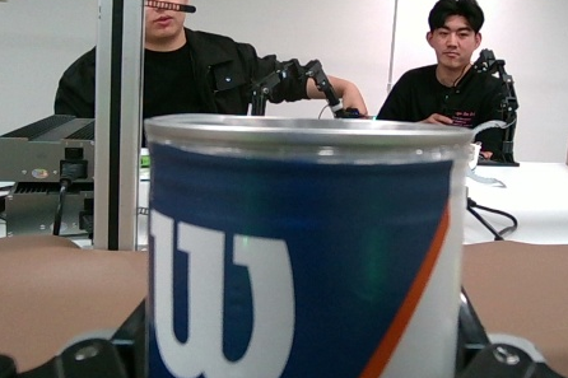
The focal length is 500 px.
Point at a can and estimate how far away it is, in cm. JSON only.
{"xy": [306, 237], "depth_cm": 8.4}
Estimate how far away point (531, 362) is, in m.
0.108
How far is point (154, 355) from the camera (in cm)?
9.9
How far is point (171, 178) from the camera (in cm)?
9.2
